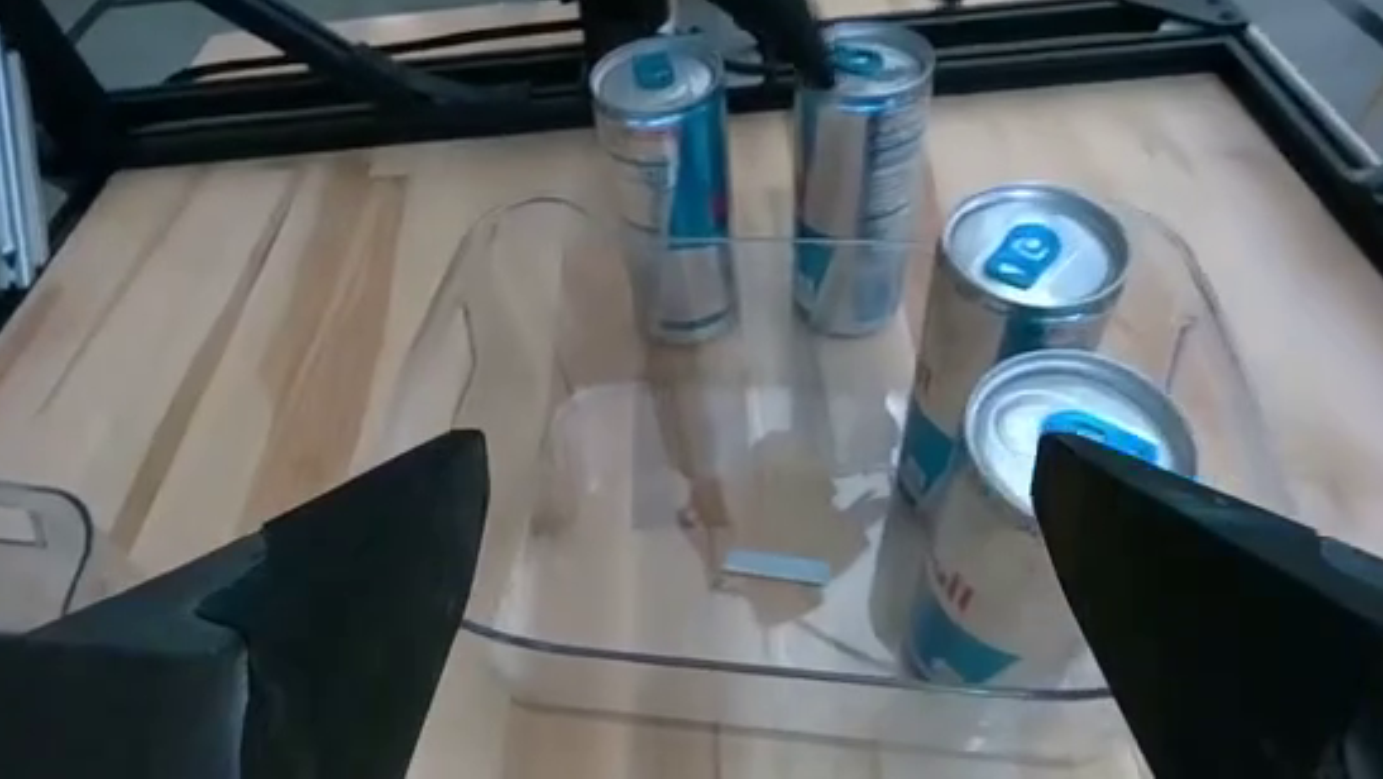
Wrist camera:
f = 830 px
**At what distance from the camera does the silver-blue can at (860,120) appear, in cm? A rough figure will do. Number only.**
31

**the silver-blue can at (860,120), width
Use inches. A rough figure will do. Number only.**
2

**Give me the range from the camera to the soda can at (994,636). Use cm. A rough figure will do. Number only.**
22

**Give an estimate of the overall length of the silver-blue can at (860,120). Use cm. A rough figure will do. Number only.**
14

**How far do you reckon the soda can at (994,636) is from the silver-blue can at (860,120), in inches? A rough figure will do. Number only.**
7

